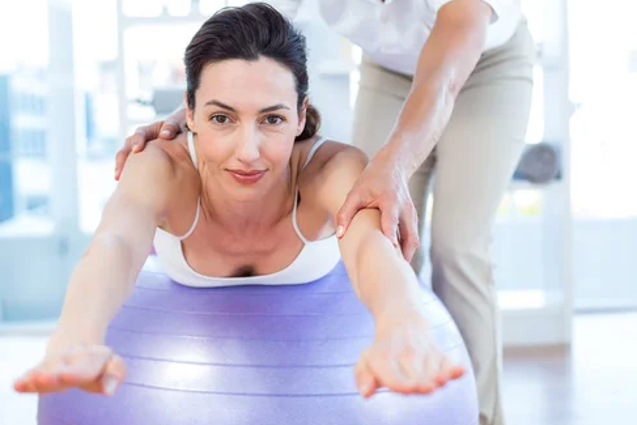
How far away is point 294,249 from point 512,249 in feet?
8.28

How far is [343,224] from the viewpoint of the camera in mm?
1426

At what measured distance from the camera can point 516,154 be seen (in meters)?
2.03

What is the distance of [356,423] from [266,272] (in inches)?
15.1

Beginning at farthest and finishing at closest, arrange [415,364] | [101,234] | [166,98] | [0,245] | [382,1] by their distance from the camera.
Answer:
[0,245] → [166,98] → [382,1] → [101,234] → [415,364]

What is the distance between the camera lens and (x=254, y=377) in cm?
145

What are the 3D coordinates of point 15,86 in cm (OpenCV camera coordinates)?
(-142, -59, 421)

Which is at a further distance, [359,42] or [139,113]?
[139,113]

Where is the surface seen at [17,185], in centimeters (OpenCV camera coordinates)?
(-145, -13, 433)

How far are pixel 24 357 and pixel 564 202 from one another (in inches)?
88.7

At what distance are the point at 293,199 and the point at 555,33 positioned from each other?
232 centimetres

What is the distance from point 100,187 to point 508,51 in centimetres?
264

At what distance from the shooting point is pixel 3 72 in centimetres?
418

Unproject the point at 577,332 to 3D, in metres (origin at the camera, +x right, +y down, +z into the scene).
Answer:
(1.11, 0.52, 3.89)

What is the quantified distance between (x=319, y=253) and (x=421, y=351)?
66cm

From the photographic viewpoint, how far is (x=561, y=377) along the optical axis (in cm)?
320

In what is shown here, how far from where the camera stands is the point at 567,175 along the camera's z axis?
12.0 feet

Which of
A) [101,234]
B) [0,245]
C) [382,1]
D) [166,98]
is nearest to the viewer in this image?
[101,234]

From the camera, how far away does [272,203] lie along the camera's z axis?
1651 mm

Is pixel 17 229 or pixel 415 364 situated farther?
pixel 17 229

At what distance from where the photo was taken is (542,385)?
3.10 m

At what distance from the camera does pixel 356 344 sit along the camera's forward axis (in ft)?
4.97
